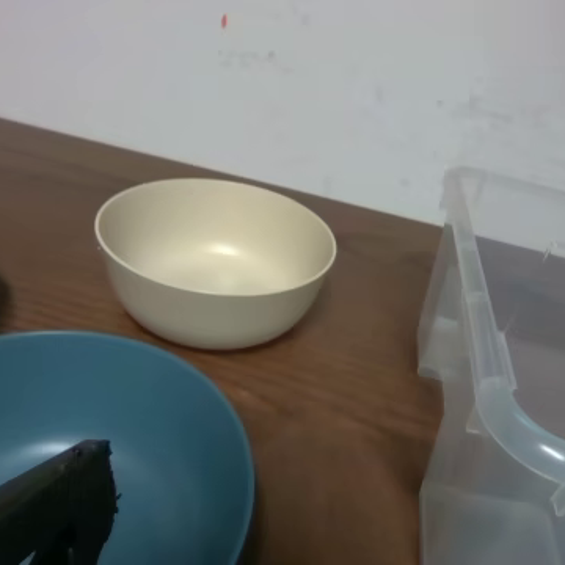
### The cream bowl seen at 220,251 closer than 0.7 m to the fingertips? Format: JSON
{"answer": true}

